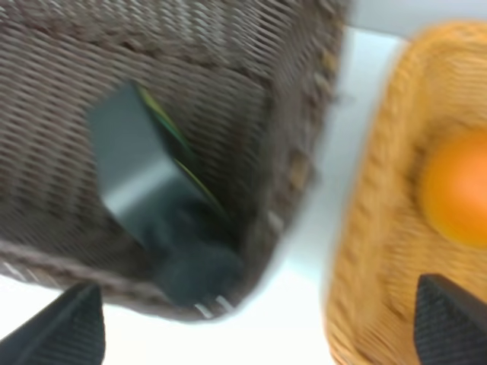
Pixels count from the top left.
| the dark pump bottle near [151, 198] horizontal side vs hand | left |
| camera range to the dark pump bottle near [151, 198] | 21.4cm |
